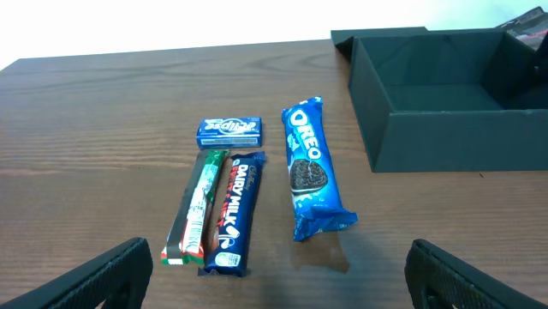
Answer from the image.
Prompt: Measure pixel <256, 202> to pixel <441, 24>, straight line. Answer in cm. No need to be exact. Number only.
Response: 57

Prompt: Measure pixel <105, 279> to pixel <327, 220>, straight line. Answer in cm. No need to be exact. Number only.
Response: 19

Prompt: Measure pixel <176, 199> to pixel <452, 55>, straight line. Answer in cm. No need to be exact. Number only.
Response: 42

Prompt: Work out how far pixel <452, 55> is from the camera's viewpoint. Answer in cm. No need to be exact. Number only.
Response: 39

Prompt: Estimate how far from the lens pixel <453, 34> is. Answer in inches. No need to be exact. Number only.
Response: 15

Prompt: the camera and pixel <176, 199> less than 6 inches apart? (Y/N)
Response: N.

